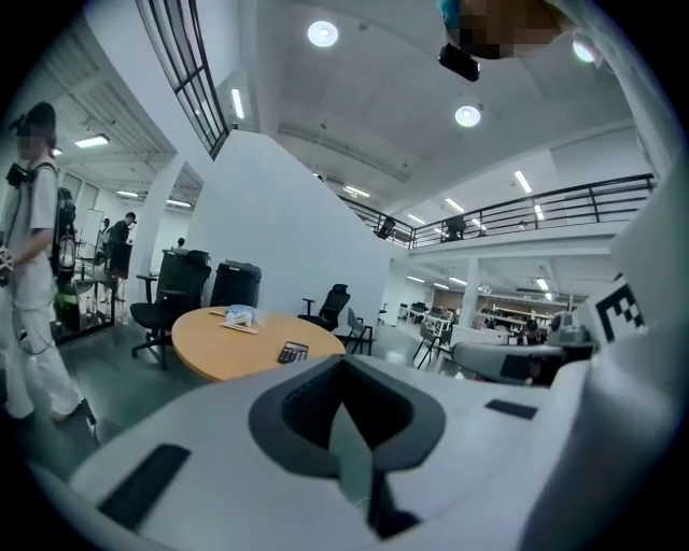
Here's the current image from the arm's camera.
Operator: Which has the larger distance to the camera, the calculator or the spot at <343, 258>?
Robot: The spot at <343, 258>
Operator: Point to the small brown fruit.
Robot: I can't spot any small brown fruit.
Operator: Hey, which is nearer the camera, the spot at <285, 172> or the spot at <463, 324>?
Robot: The spot at <285, 172>
